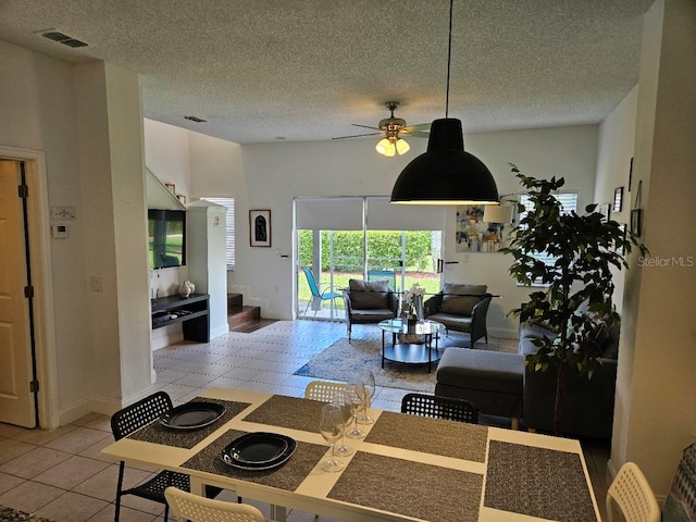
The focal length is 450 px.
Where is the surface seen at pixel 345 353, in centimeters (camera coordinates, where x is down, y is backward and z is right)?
(117, -566, -3)

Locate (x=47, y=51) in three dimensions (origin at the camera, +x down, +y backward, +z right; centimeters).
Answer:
(-156, -337, -225)

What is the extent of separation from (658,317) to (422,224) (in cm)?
441

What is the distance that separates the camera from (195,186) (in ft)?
25.6

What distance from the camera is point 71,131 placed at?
3.65 meters

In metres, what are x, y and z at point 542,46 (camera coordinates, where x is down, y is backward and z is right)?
(-1.51, -3.18, 1.37)

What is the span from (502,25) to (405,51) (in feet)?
2.33

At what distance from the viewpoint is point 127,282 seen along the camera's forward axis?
3863mm

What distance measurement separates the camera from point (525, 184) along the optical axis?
288 centimetres

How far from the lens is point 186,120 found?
5656 millimetres

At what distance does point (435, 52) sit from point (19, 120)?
306 centimetres

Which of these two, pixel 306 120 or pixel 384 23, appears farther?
pixel 306 120

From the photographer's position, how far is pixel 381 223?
7.07 meters

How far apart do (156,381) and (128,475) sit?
177 cm

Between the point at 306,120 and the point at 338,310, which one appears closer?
the point at 306,120

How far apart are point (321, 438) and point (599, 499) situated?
79.0 inches

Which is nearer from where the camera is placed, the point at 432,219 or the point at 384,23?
the point at 384,23

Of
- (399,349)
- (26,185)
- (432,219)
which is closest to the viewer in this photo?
(26,185)

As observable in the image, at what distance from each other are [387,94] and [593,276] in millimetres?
2626

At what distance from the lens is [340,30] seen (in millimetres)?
2936

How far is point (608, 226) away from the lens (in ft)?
8.89

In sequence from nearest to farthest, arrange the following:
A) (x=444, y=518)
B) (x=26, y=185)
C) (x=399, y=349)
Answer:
(x=444, y=518)
(x=26, y=185)
(x=399, y=349)

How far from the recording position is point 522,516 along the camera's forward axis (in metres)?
1.40
